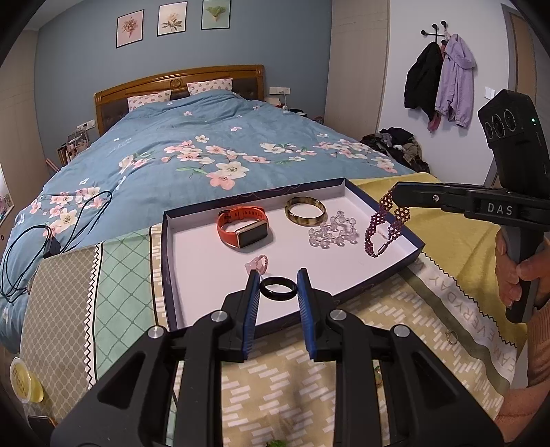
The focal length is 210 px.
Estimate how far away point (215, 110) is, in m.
1.418
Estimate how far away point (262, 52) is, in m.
1.731
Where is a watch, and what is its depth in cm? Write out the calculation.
Pixel: (254, 231)
Edges: (218, 233), (267, 218)
Apparent span = √((267 - 218)² + (233 - 218)²) = 51 px
True span ≈ 6.2 cm
Distance = focal length · true span / apparent span = 210 · 6.2 / 51 = 25.5 cm
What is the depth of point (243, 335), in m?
0.072
